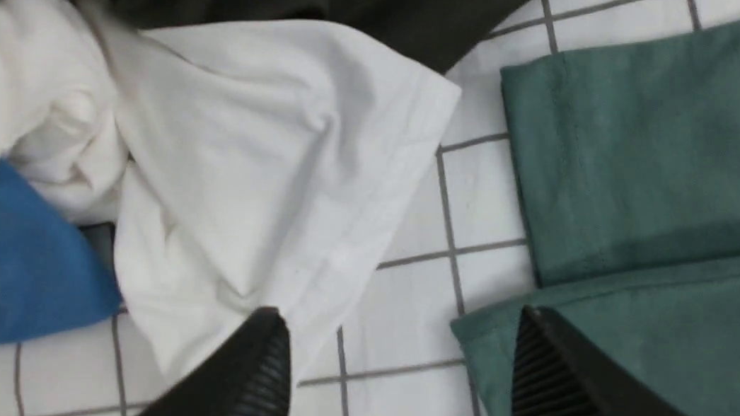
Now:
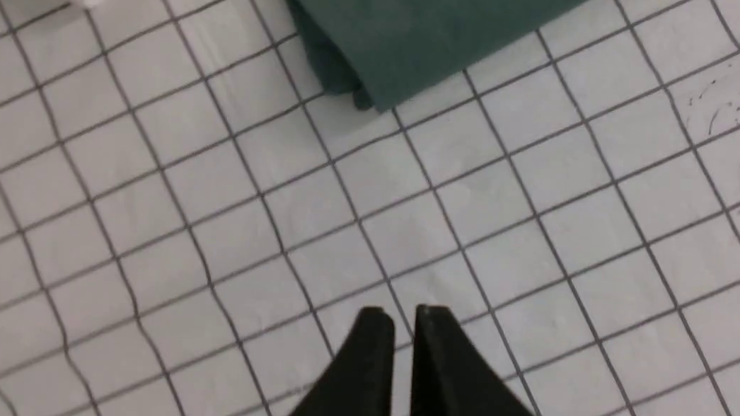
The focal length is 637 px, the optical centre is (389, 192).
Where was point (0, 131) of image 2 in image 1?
out of view
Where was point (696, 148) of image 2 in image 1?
out of view
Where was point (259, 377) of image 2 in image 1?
out of view
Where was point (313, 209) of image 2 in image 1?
out of view
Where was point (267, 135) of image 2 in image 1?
out of view
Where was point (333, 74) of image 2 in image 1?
out of view
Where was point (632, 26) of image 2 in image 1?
out of view
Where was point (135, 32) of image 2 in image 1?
out of view
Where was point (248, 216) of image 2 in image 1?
out of view
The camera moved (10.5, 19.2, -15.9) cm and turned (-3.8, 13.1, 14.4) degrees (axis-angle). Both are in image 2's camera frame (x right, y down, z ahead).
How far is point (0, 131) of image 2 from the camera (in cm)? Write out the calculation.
In image 1: out of view, so can't triangulate
Depth by eye ≈ 39.4 cm
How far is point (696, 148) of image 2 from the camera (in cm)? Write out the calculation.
In image 1: out of view, so can't triangulate
Depth by eye ≈ 36.8 cm
